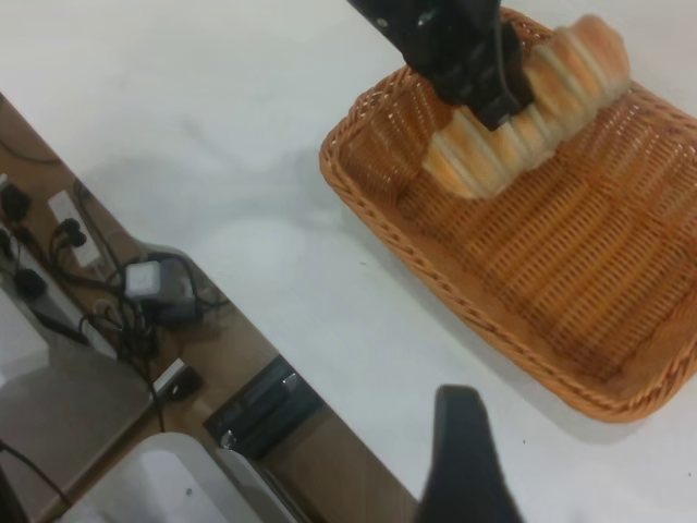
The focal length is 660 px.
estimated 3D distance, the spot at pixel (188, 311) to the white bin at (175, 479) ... 26.8 inches
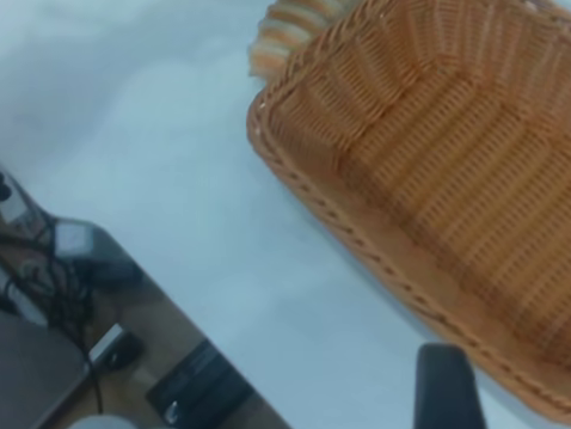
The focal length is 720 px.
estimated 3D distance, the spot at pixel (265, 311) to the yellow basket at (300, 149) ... 4.7 inches
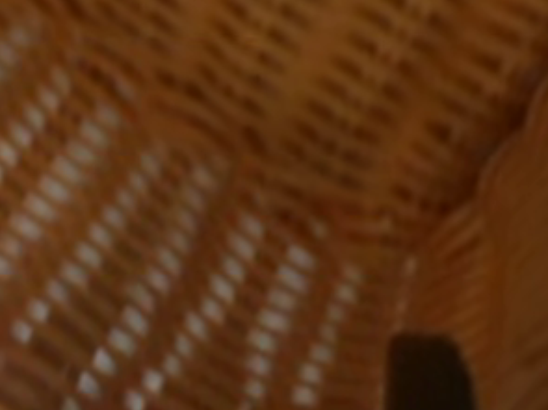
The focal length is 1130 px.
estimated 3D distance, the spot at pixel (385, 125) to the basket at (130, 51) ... 2.1 inches
